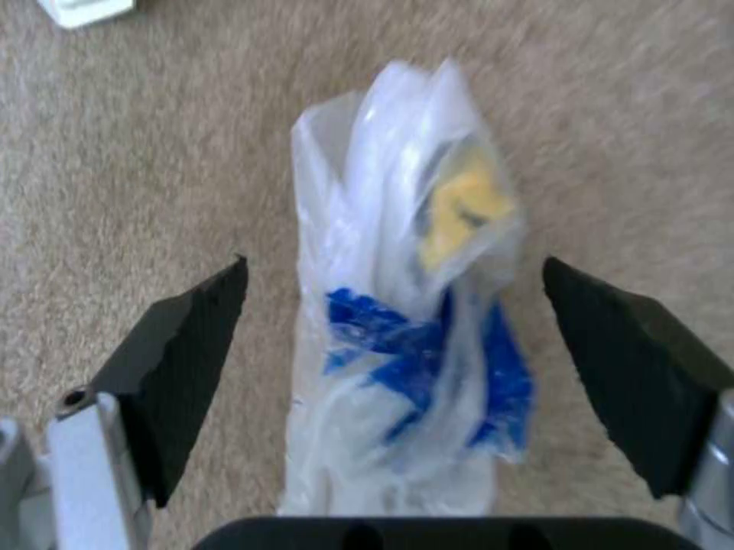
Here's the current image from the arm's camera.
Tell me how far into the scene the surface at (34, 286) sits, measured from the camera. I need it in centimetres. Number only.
16.5

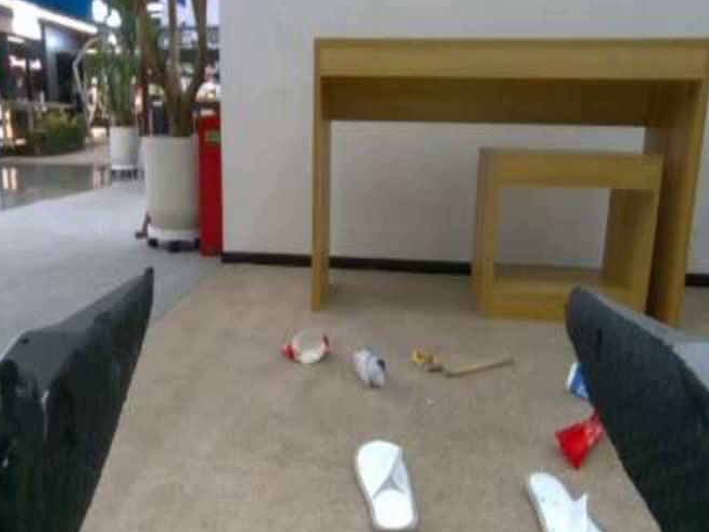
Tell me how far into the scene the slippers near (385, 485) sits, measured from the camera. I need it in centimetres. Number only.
97.2

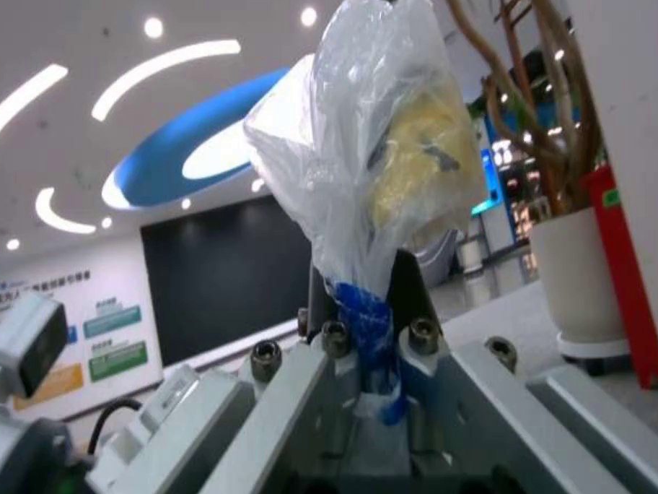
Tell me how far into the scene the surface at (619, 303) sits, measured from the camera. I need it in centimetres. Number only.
113.3

